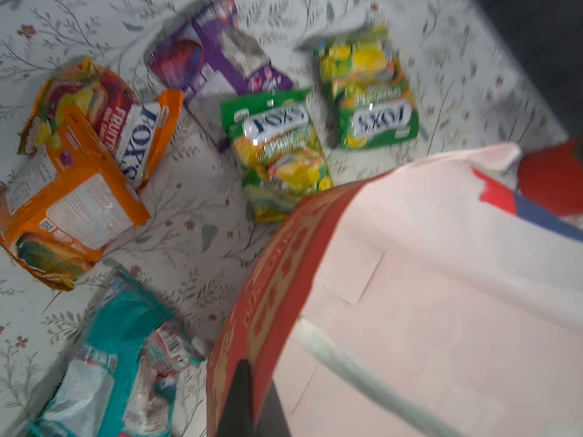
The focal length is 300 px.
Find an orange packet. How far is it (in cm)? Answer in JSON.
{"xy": [70, 202], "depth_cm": 28.1}
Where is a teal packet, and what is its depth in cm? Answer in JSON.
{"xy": [105, 420], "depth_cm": 26.8}
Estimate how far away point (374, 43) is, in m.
0.397
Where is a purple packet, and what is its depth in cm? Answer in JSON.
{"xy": [210, 62], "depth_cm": 35.1}
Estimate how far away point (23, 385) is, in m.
0.303
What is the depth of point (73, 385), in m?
0.279
